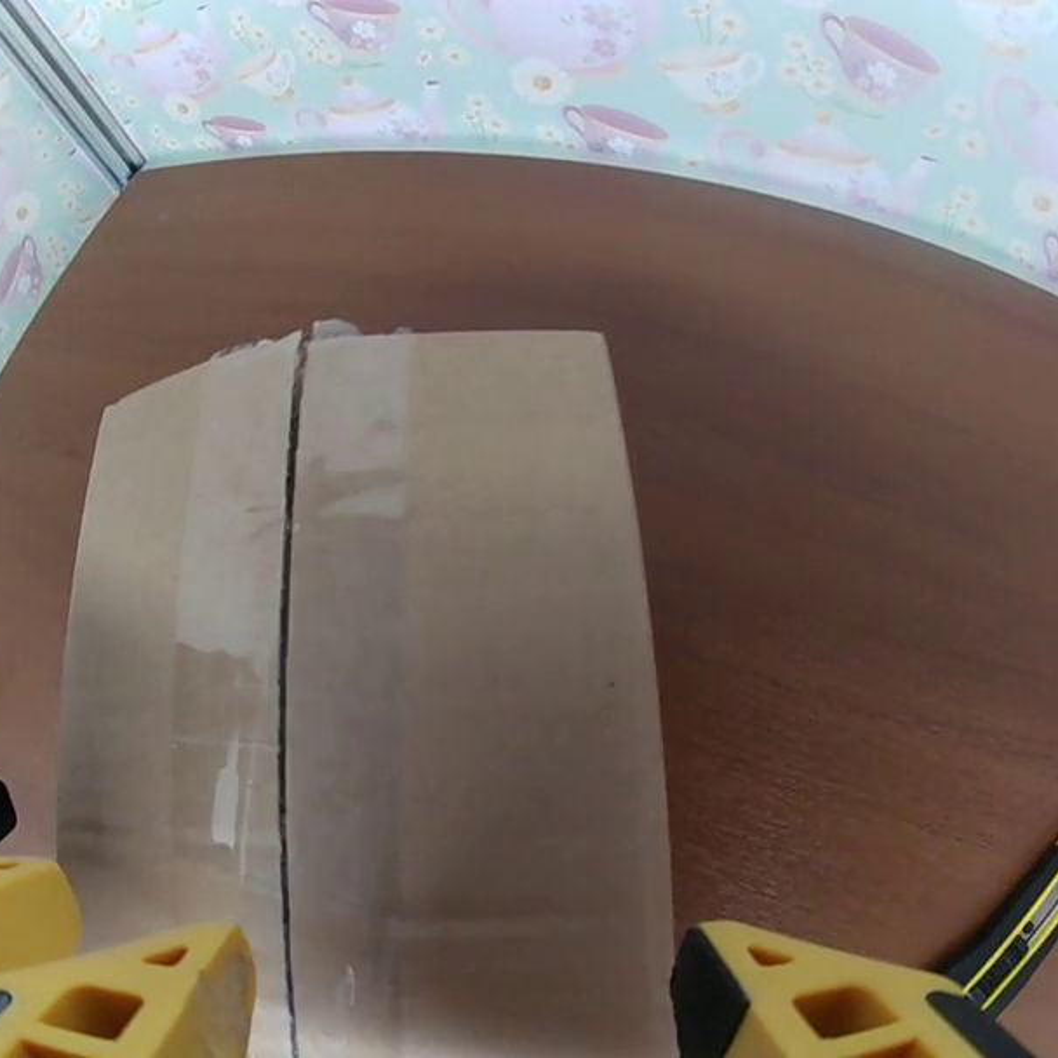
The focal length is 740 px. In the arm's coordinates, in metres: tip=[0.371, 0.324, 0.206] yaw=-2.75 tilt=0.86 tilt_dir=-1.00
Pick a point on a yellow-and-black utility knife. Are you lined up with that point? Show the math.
Yellow-and-black utility knife: pixel (1051, 890)
Going straight down, the gripper lands at: (527, 926)
Offset right in the image ≈ 0.200 m
Offset up in the image ≈ -0.033 m (measured parallel to the ground, though from here the point appears above the landing spot)
Image right, in the arm's axes = (cos(yaw), sin(yaw)) = (cos(-2.75), sin(-2.75)) = (-0.924, -0.382)
Image up, in the arm's axes = (-sin(yaw), cos(yaw)) = (0.382, -0.924)
Move = offset right * image right + offset up * image up = 0.200 * (-0.924, -0.382) + (-0.033) * (0.382, -0.924) = (-0.197, -0.046) m
Target = tip + move = (0.371, 0.324) + (-0.197, -0.046) = (0.174, 0.278) m
Distance to move = sqrt((-0.197)^2 + (-0.046)^2) = 0.202 m
Lined up (within 0.02 m)? 0.202 >= 0.02, so no
